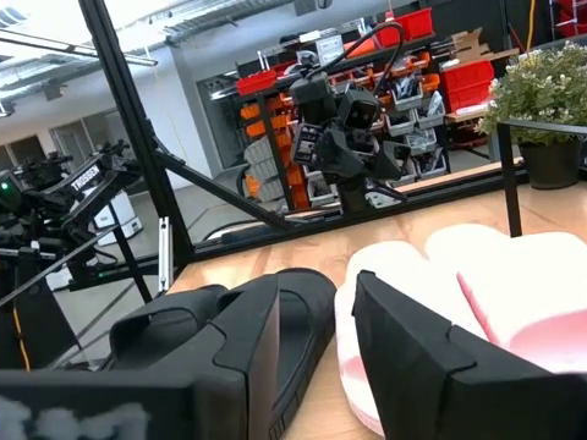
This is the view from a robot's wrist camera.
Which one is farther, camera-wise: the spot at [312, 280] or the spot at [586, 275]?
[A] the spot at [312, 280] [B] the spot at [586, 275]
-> [A]
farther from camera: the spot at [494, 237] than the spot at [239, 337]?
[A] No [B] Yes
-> [B]
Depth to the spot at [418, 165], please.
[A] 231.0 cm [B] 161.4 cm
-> [A]
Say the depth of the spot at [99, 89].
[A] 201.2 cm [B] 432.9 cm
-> [B]
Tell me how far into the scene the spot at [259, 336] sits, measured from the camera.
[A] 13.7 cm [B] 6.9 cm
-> [B]
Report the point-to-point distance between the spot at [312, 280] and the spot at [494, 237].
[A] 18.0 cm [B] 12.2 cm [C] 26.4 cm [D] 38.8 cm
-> [A]
